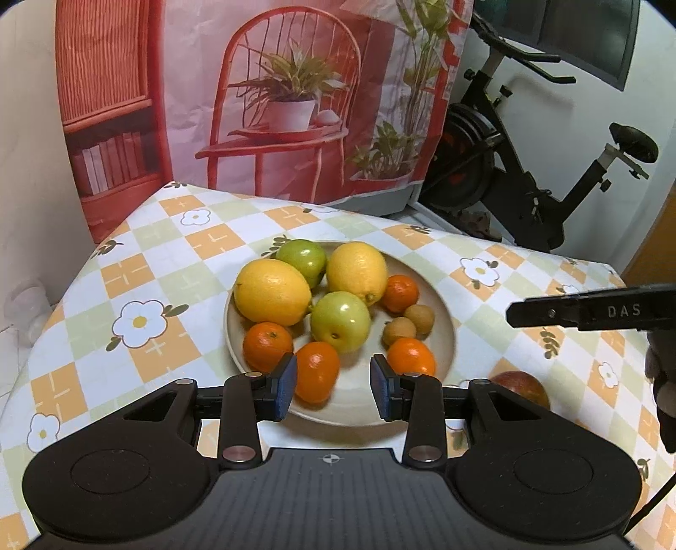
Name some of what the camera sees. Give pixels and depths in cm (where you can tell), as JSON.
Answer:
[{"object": "checked floral tablecloth", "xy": [140, 322], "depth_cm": 25.1}, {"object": "mandarin", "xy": [317, 377], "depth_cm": 20.9}, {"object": "red-brown fruit", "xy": [522, 387]}, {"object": "beige plate", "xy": [449, 339], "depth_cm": 26.2}]

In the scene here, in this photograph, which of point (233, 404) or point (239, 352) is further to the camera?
point (239, 352)

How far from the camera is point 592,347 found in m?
0.304

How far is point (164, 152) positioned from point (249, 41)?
30.2cm

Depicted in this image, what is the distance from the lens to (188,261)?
31.9cm

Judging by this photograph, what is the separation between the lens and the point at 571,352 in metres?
0.296

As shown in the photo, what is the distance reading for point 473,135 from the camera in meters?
1.105

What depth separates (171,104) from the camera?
19.73 inches

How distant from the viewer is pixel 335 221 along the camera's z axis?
418mm

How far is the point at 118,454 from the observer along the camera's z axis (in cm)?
5.0

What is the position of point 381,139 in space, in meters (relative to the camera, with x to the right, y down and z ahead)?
(0.167, -0.492, 0.982)

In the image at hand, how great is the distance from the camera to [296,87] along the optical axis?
26.18 inches

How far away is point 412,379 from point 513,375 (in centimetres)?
14.3

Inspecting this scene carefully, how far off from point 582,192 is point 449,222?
651 millimetres

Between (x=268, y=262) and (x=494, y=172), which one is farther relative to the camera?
(x=494, y=172)

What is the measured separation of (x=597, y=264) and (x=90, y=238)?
118.4 cm

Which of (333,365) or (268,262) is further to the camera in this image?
(268,262)

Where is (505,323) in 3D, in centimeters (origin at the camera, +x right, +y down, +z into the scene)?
(19.7, 4.3, 31.9)
